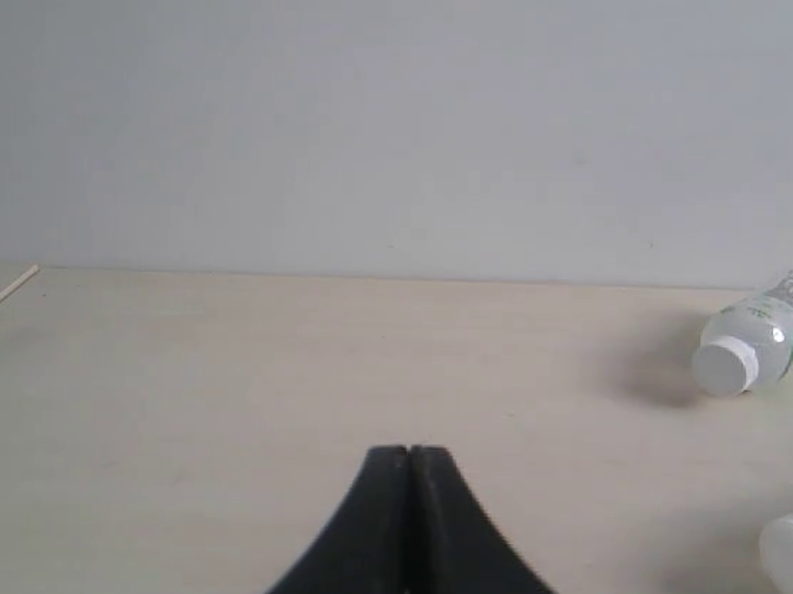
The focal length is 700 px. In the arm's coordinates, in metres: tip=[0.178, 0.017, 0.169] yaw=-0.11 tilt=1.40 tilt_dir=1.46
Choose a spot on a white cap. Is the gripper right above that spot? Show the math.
White cap: pixel (726, 363)
Going straight down, the gripper lands: below the picture
Error right in the picture: about 0.223 m
Error up in the picture: about 0.316 m
Picture right, in the arm's axes = (cos(yaw), sin(yaw)) = (cos(-0.11), sin(-0.11)) = (0.994, -0.110)
Picture up, in the arm's axes = (-sin(yaw), cos(yaw)) = (0.110, 0.994)
Move = error right * picture right + error up * picture up = 0.223 * (0.994, -0.110) + 0.316 * (0.110, 0.994) = (0.256, 0.290) m
Goal = tip + move = (0.178, 0.017) + (0.256, 0.290) = (0.434, 0.307) m
Length of the move = sqrt(0.256^2 + 0.290^2) = 0.387 m
Lined up (within 0.02 m)? 0.387 >= 0.02, so no
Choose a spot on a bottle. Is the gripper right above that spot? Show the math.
Bottle: pixel (750, 342)
Going straight down, the gripper lands: below the picture
Error right in the picture: about 0.242 m
Error up in the picture: about 0.331 m
Picture right, in the arm's axes = (cos(yaw), sin(yaw)) = (cos(-0.11), sin(-0.11)) = (0.994, -0.110)
Picture up, in the arm's axes = (-sin(yaw), cos(yaw)) = (0.110, 0.994)
Move = error right * picture right + error up * picture up = 0.242 * (0.994, -0.110) + 0.331 * (0.110, 0.994) = (0.277, 0.302) m
Goal = tip + move = (0.178, 0.017) + (0.277, 0.302) = (0.455, 0.319) m
Length of the move = sqrt(0.277^2 + 0.302^2) = 0.410 m
Lined up (within 0.02 m)? 0.410 >= 0.02, so no
